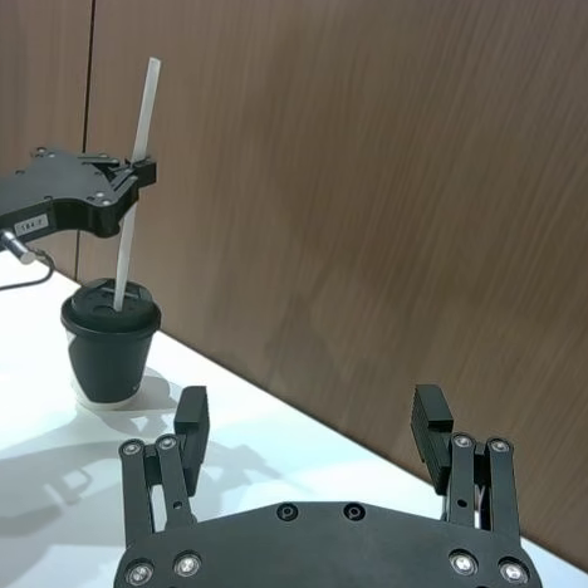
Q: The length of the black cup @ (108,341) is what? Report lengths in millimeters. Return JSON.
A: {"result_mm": 118}
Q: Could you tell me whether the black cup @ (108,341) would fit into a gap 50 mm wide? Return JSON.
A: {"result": false}
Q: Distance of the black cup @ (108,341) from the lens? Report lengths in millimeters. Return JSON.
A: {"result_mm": 422}
